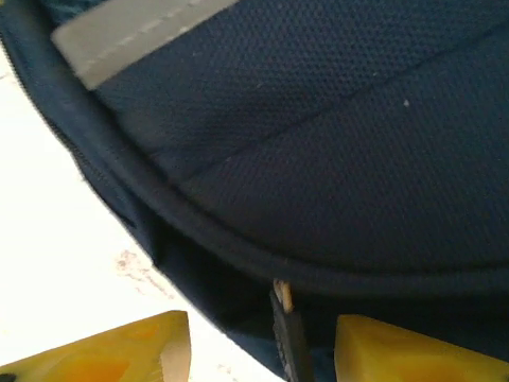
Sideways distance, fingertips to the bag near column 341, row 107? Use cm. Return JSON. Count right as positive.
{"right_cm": 1}
